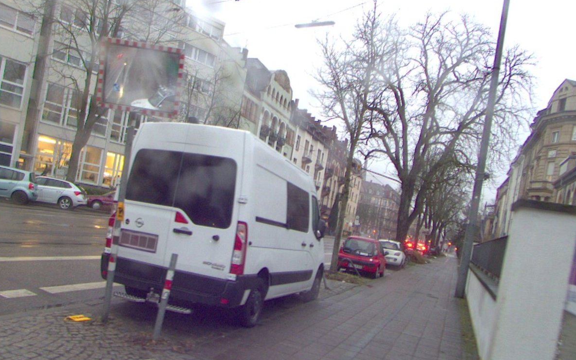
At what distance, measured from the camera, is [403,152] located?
3269 cm

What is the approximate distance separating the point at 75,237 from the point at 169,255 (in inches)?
306

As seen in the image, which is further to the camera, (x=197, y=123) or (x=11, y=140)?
(x=11, y=140)

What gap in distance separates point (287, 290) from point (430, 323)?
10.9 ft

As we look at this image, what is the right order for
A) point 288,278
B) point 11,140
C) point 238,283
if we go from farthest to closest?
point 11,140 → point 288,278 → point 238,283

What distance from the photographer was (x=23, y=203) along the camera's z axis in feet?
66.4

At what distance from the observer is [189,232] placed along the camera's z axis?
5680 mm

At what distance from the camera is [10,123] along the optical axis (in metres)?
29.1

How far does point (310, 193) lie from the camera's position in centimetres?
874

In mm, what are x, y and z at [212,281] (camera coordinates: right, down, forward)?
(-913, 1172, 5642)

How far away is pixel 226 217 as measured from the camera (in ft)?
18.7

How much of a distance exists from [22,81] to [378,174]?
2495cm

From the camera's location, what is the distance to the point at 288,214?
704 cm

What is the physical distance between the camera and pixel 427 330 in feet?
27.6

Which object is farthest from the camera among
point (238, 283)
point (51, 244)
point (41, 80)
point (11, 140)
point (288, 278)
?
point (41, 80)

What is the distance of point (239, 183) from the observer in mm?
5818

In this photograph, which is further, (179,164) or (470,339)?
(470,339)

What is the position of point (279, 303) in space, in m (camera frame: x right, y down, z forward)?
(-0.16, 2.23, 8.88)

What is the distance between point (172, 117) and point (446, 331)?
634cm

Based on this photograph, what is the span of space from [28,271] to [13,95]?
26.7 m

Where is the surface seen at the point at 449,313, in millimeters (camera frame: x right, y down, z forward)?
(3693, 2960, 11317)

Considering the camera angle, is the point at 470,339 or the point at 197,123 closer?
the point at 197,123

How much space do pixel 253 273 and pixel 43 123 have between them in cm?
3340
